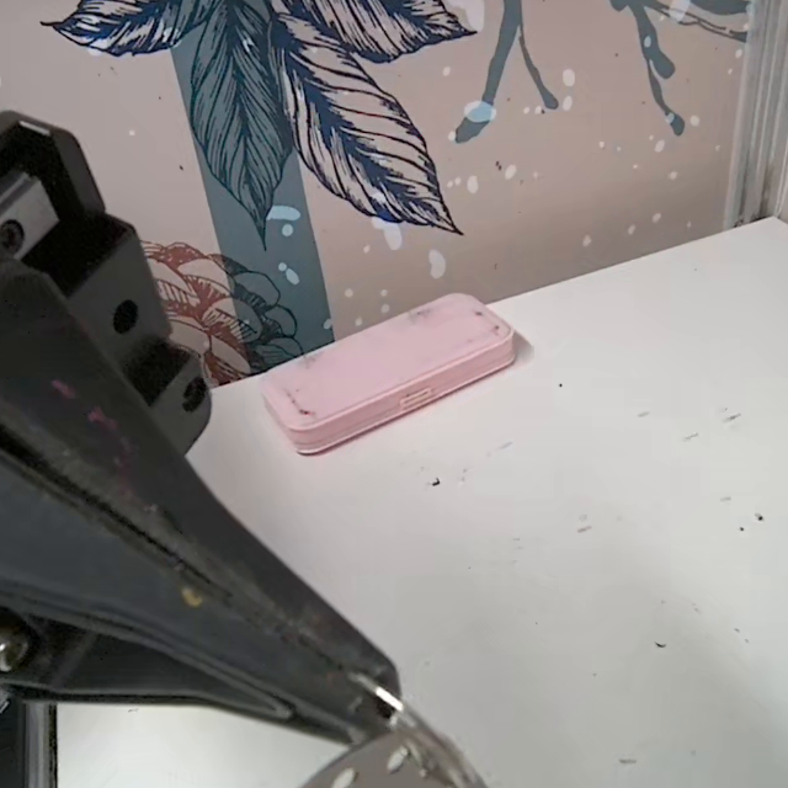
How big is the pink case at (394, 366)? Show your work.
Actual span ≈ 20.1 cm
Opposite edges: (276, 419), (500, 320)
Apparent span = √((500 - 276)² + (419 - 320)²) = 245 px
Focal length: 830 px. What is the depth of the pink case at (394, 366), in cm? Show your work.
Depth = focal length · actual span / apparent span = 830 · 20.1 / 245 = 68.1 cm
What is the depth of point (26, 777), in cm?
45.5
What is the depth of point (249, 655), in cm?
11.2
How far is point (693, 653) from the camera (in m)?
0.46
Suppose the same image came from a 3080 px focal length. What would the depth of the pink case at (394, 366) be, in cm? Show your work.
Depth = focal length · actual span / apparent span = 3080 · 20.1 / 245 = 252.7 cm
